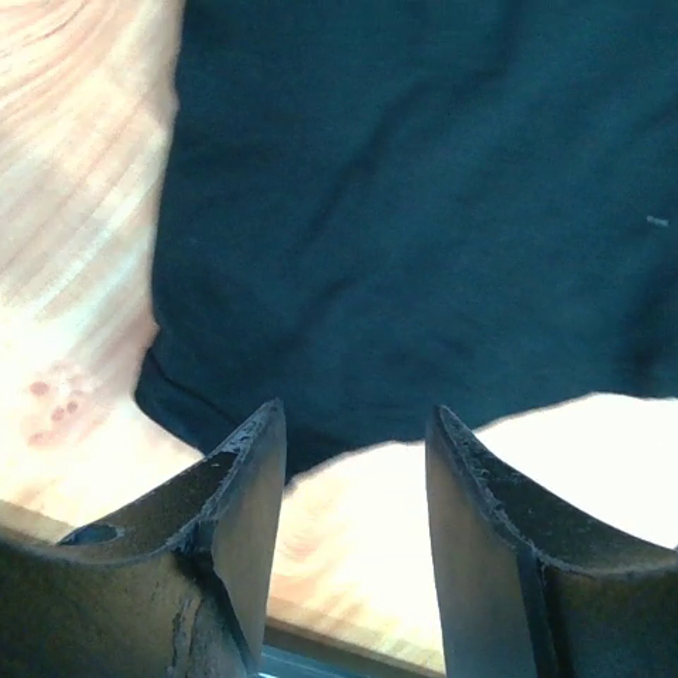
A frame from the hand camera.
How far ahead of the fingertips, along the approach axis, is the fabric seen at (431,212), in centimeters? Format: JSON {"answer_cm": 7.7}
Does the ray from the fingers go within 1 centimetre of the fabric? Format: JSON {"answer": false}
